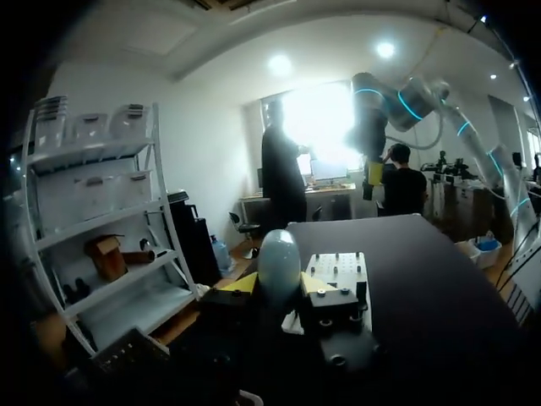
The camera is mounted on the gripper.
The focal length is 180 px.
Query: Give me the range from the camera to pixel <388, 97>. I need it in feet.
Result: 1.1 ft
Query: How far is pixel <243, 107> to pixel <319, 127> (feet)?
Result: 4.8 ft
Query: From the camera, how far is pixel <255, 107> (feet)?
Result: 9.9 ft
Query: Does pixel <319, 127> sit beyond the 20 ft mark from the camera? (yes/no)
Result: no
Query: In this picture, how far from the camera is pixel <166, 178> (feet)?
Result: 5.4 ft
